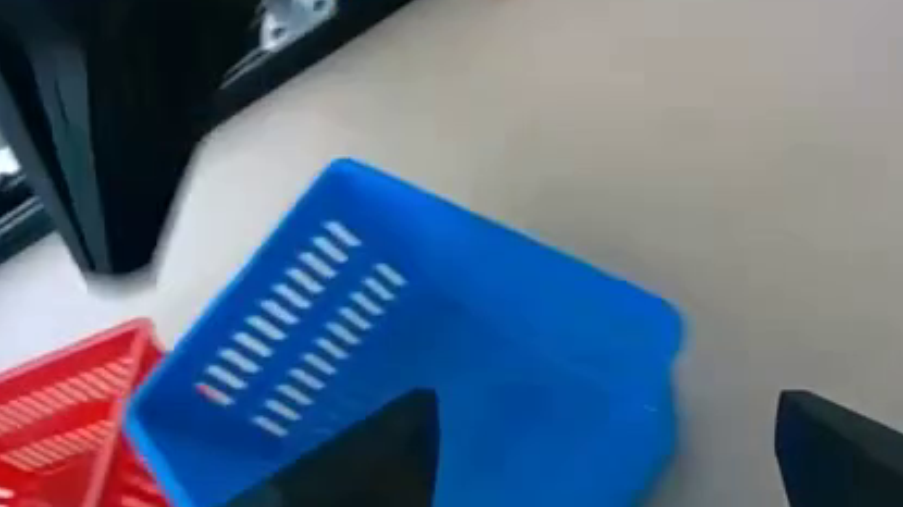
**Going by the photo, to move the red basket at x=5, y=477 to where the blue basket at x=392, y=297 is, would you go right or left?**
right

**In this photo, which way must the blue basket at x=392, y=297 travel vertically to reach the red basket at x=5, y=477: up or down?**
down

